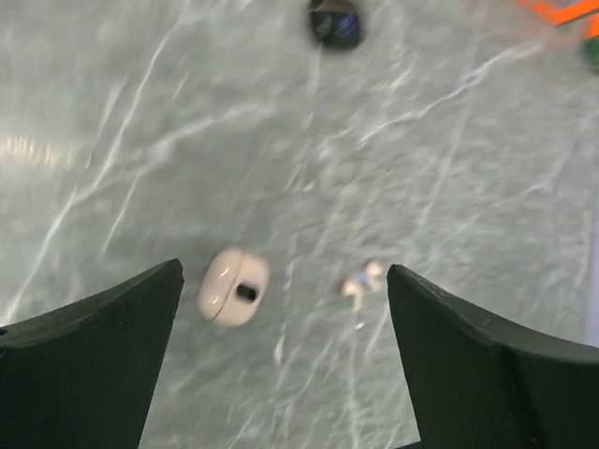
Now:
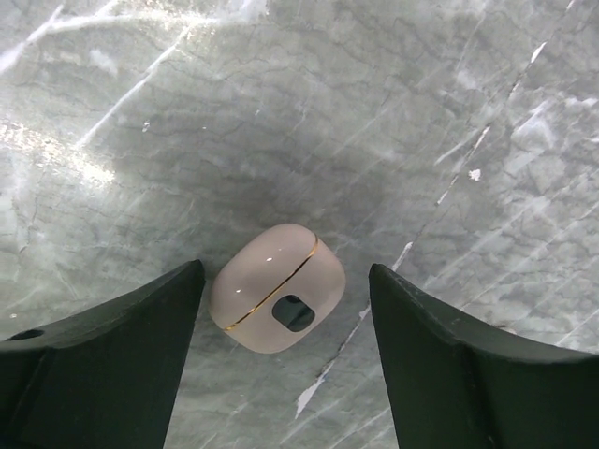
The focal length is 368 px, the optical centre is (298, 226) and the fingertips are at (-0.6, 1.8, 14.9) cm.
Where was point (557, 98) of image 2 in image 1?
[329, 137]
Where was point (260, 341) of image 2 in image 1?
[235, 318]
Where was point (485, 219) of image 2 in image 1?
[326, 207]
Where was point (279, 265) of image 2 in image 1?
[228, 272]
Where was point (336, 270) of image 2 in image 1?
[260, 265]
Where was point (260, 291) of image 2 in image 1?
[223, 291]
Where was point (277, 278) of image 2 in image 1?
[230, 280]
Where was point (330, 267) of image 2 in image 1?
[256, 264]
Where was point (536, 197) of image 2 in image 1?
[346, 186]
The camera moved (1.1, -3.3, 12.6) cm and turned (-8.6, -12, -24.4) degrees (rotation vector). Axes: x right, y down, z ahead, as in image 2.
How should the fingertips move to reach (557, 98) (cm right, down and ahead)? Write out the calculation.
Match in image 1: (329, 137)
Lens distortion: small
With the camera's turn undone = (329, 137) rotated by (8.6, 12, 24.4) degrees = (461, 112)
Disparity in x = 461 - 557 = -96 px
Pixels from centre = 461 - 298 = 163 px
Depth = (focal length * move right - pixels from centre * move ahead) / disparity = (368 * 1.1 - 163 * 12.6) / (-96) = (404.8 - 2053.8) / (-96) = -1649 / (-96) = 17.2 cm
Right of the camera ~ 12.3 cm
Down from the camera ~ -6.1 cm
From the fingertips = (right, down, depth) - fingertips = (12.3, -6.1, 17.2) - (-0.6, 1.8, 14.9) = (12.9, -7.9, 2.3) cm
Would the fingertips close on that exact spot? no
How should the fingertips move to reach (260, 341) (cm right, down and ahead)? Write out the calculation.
Match in image 1: (235, 318)
Lens distortion: small
With the camera's turn undone = (235, 318) rotated by (8.6, 12, 24.4) degrees = (292, 244)
Disparity in y = 244 - 341 = -97 px
Pixels from centre = 244 - 226 = 18 px
Depth = (focal length * move down - pixels from centre * move ahead) / disparity = (368 * (-3.3) - 18 * 12.6) / (-97) = (-1214.4 - 226.8) / (-97) = -1441.2 / (-97) = 14.9 cm
Right of the camera = (x - centre x) * depth / focal length = (260 - 298) * 14.9 / 368 = -1.5 cm
Down from the camera = (y - centre y) * depth / focal length = (341 - 226) * 14.9 / 368 = 4.7 cm
From the fingertips = (right, down, depth) - fingertips = (-1.5, 4.7, 14.9) - (-0.6, 1.8, 14.9) = (-0.9, 2.9, 0.0) cm
Would the fingertips close on that exact spot? maybe
